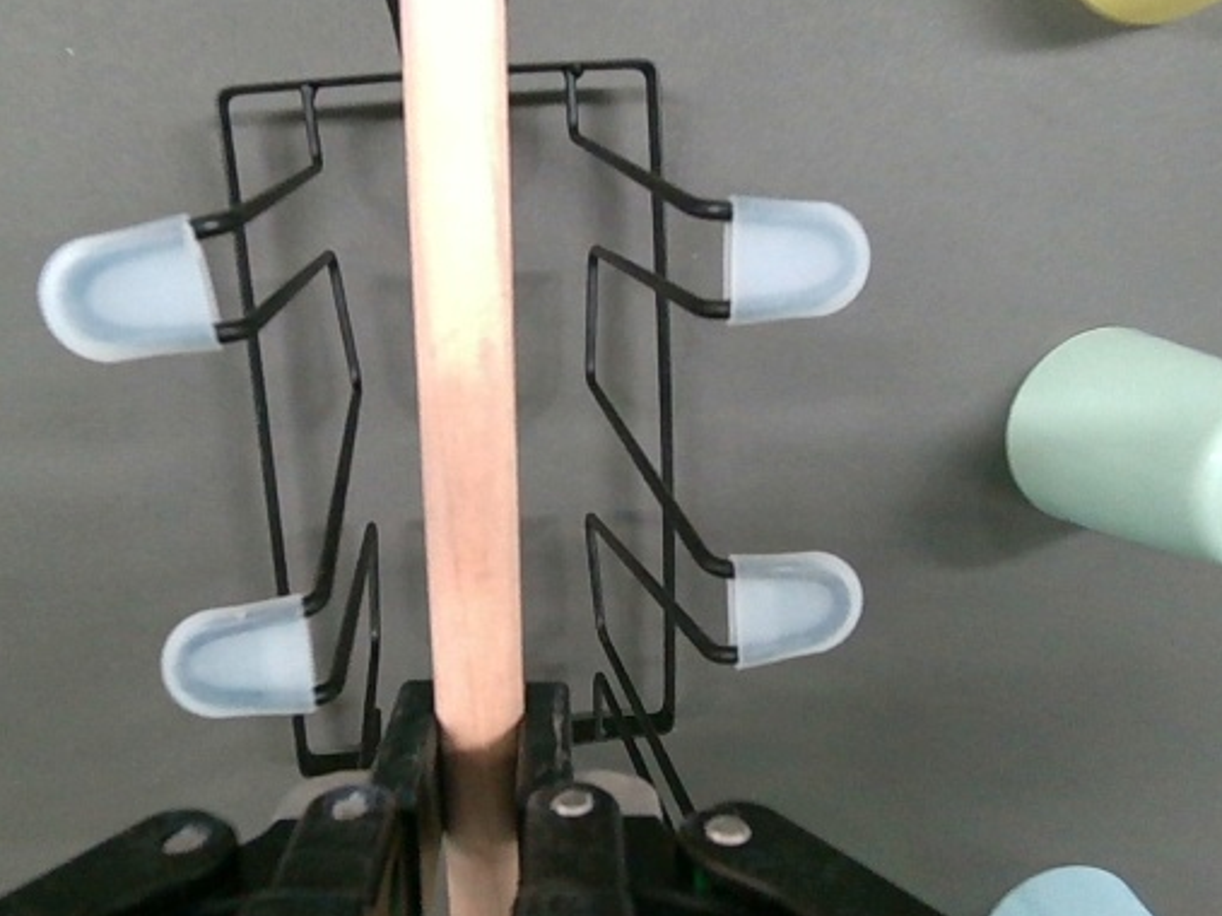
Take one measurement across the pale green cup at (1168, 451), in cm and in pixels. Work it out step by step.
Physical size ~ 6.4 cm
Opposite edges: (1142, 541), (1199, 352)
Apparent size = sqrt((1199 - 1142)**2 + (541 - 352)**2) = 197 px
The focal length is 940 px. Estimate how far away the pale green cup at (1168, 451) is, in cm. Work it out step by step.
Depth = focal length * physical size / apparent size = 940 * 6.4 / 197 = 30.5 cm
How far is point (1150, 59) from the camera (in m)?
0.333
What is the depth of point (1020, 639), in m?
0.374
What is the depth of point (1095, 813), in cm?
39.4
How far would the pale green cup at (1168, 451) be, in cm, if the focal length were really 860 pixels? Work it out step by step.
Depth = focal length * physical size / apparent size = 860 * 6.4 / 197 = 27.9 cm
